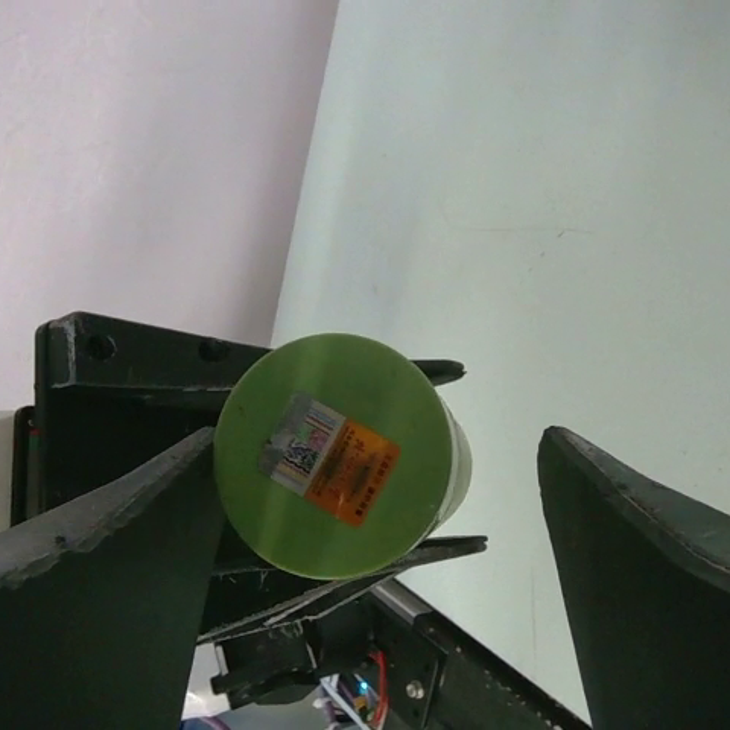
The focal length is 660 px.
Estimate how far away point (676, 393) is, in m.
0.391
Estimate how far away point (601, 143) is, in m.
0.445
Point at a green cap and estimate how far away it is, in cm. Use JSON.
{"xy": [333, 434], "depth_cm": 12.3}
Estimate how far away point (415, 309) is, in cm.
57.3
